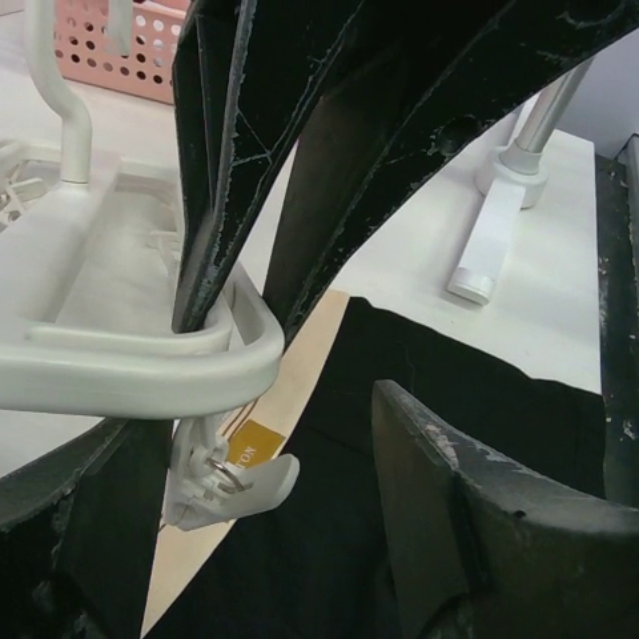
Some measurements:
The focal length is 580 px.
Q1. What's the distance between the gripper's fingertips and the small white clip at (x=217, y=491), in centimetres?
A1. Around 2.9 centimetres

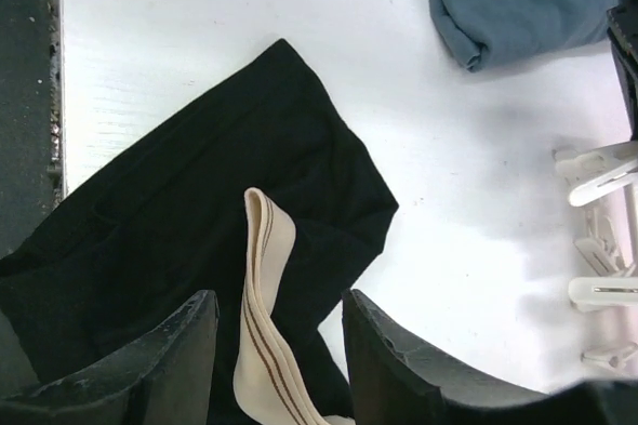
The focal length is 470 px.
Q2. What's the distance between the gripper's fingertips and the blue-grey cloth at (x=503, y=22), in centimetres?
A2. Around 23.2 centimetres

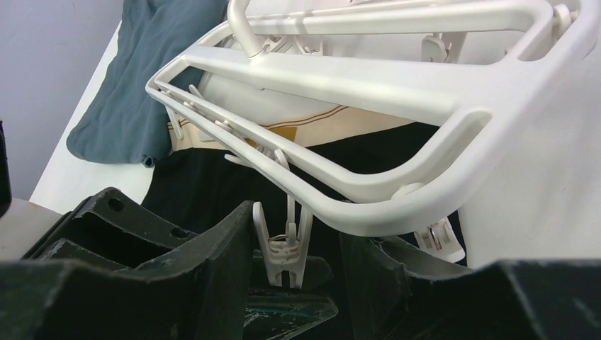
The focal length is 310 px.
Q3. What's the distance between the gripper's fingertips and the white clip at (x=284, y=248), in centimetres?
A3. Around 2.1 centimetres

